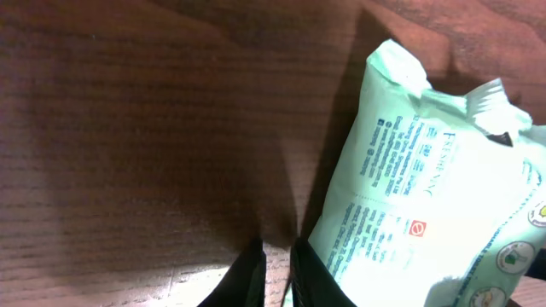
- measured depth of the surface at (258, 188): 92 millimetres
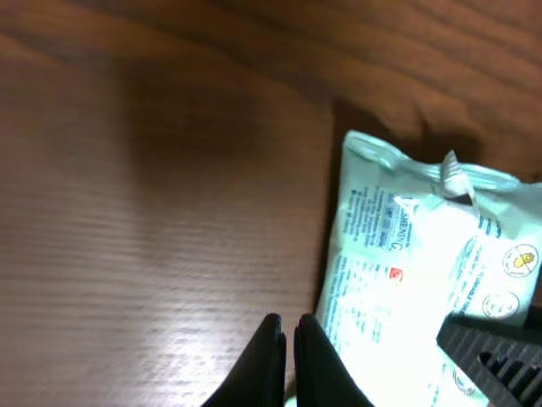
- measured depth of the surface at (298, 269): 157 millimetres
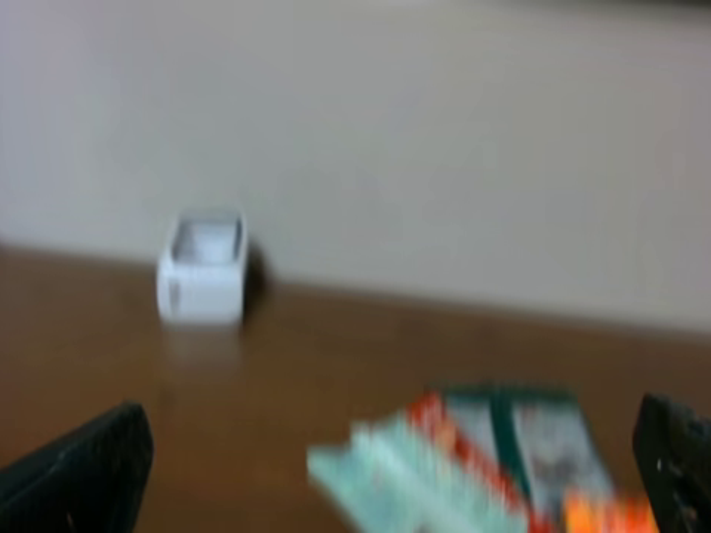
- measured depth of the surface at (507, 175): 573 millimetres
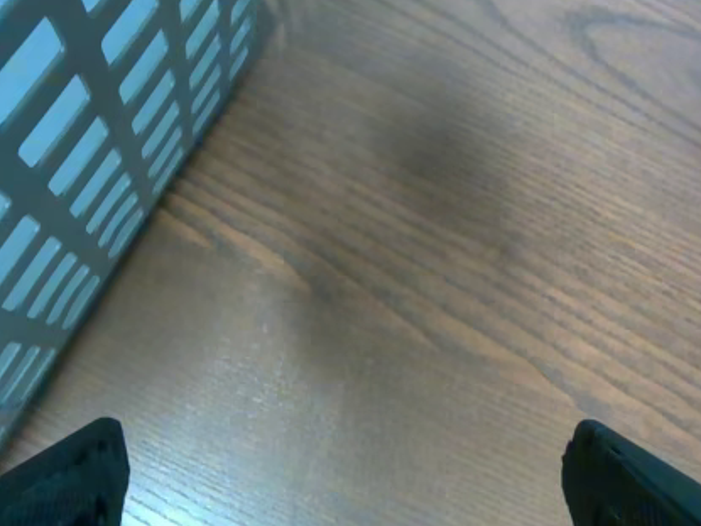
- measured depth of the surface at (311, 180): 325 millimetres
